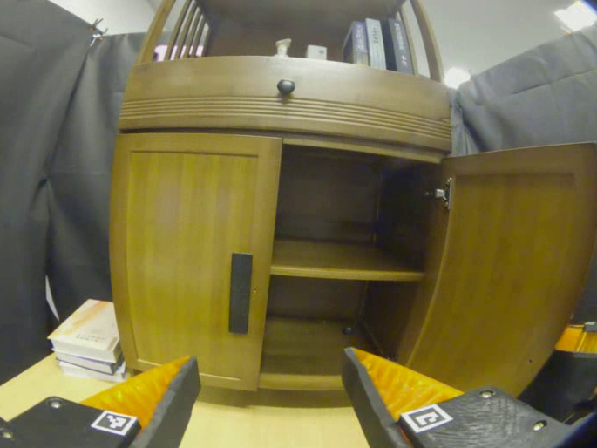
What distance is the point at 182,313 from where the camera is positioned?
1.417 ft

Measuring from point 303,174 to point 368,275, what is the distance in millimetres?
418

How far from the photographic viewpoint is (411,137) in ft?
1.35

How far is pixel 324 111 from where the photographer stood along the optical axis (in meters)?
0.41

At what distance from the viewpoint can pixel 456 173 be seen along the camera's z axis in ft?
1.29

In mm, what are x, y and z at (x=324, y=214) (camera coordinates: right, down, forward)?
(75, -29, 790)

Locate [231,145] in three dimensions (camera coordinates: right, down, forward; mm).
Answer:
(-101, -136, 403)

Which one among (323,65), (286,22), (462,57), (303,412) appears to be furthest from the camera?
(462,57)

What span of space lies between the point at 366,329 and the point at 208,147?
689 mm

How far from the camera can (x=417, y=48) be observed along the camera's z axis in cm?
50.6

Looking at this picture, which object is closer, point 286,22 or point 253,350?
point 253,350

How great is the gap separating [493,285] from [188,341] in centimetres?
50.5

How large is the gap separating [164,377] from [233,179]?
0.34 metres

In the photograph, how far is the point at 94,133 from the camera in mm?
851

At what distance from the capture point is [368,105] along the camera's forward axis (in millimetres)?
409

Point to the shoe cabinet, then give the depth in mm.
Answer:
(285,103), 404 mm

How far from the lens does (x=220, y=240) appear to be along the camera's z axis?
419 millimetres

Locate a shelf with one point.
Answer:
[342,260]

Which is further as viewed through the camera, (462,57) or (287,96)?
(462,57)
